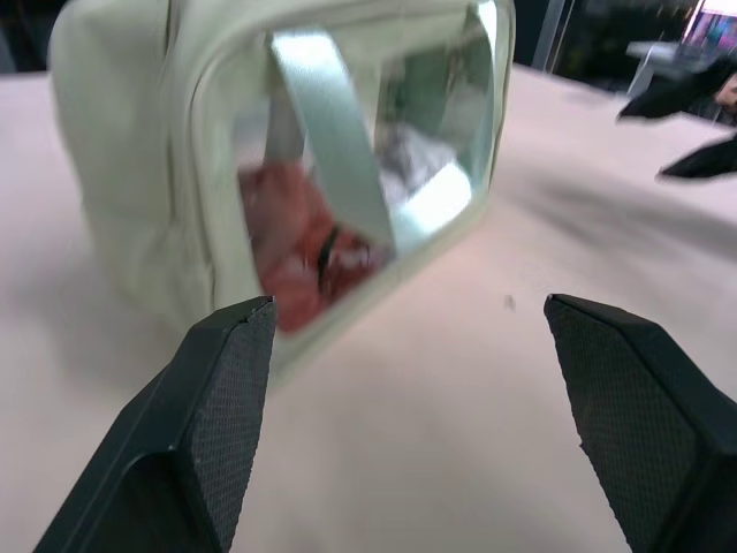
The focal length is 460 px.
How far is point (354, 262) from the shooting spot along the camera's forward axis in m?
0.234

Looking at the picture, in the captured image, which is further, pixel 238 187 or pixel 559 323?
pixel 238 187

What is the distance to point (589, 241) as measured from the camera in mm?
333

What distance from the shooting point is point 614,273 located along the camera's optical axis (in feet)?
0.985

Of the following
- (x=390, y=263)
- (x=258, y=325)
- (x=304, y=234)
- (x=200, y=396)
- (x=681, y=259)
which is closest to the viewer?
(x=200, y=396)

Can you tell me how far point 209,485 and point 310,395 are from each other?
14.2 centimetres

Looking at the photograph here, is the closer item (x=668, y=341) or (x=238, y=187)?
(x=668, y=341)

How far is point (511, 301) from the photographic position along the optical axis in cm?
26.9

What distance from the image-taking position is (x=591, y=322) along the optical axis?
0.083 meters

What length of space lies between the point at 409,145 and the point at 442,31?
8.3 cm

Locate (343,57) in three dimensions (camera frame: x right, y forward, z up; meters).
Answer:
(-0.009, 0.163, 0.080)

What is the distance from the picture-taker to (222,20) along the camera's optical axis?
12.7cm

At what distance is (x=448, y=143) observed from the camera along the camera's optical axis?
1.008 feet

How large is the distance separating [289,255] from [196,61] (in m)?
0.091

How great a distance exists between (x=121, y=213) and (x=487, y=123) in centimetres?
22.5

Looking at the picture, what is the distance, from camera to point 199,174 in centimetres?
13.6

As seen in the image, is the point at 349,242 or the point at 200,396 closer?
the point at 200,396

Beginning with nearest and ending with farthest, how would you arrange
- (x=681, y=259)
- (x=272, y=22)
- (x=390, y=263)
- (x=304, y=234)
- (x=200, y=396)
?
(x=200, y=396) < (x=272, y=22) < (x=304, y=234) < (x=390, y=263) < (x=681, y=259)

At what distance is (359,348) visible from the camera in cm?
22.9

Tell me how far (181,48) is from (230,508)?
116 millimetres

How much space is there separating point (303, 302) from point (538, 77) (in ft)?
2.326

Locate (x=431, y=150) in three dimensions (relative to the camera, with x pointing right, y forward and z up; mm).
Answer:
(42, 301, 85)

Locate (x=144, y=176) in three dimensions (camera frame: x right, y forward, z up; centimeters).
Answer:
(-7.3, 14.7, 3.3)
